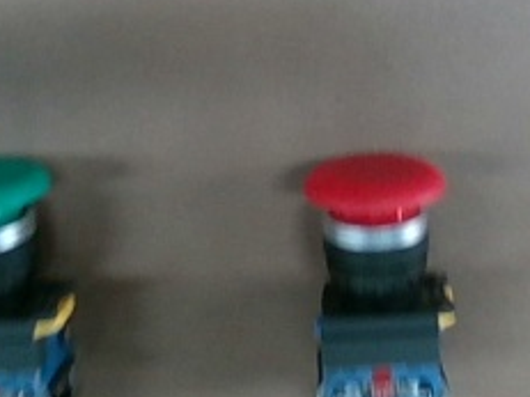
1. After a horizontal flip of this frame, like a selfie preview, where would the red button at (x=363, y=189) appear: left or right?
Left
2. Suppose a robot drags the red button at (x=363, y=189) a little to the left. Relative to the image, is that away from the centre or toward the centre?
Toward the centre
